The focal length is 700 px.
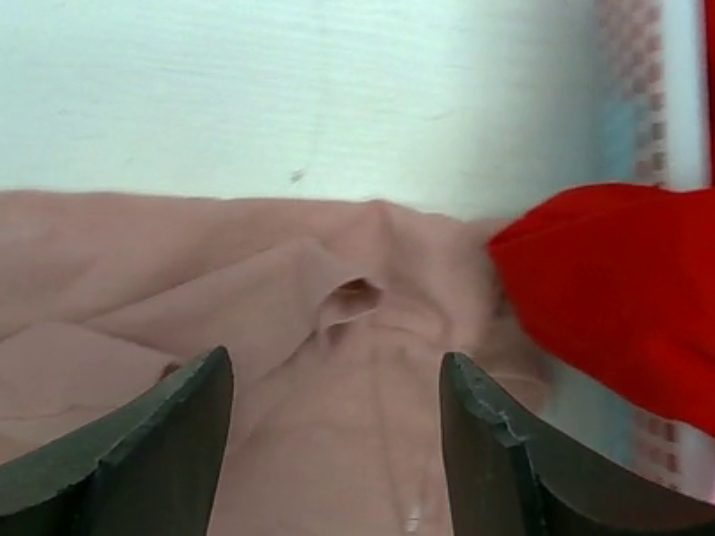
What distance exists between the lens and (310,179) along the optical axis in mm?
291

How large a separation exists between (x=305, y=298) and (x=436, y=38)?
129 mm

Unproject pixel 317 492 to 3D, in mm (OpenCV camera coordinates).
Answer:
(-16, 93, 282)

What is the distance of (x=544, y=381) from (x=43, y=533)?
27.3 cm

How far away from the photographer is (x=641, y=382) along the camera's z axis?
202 millimetres

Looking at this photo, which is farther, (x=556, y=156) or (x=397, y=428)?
(x=556, y=156)

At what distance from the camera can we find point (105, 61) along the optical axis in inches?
10.87

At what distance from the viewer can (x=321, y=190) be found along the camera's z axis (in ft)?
0.958

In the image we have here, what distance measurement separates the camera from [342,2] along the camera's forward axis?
0.299 m

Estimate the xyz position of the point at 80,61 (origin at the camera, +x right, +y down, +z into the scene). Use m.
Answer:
(-0.109, -0.081, 0.274)

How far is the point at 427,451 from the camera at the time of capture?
29.4cm

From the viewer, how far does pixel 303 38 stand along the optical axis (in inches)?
11.60

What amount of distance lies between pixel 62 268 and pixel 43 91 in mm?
69

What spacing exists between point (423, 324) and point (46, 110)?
0.172 metres

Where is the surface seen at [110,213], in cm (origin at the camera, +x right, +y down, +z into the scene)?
(-9.6, -2.1, 27.2)

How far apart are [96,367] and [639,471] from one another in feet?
0.706

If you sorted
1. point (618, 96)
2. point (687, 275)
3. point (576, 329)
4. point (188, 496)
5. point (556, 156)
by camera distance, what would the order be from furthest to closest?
point (556, 156)
point (618, 96)
point (576, 329)
point (687, 275)
point (188, 496)

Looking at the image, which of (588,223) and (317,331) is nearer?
(588,223)

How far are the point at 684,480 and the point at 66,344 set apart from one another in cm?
22.0

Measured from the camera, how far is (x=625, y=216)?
202 mm

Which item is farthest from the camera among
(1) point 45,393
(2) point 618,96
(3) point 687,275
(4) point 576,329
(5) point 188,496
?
(2) point 618,96

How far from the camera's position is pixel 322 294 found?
265mm
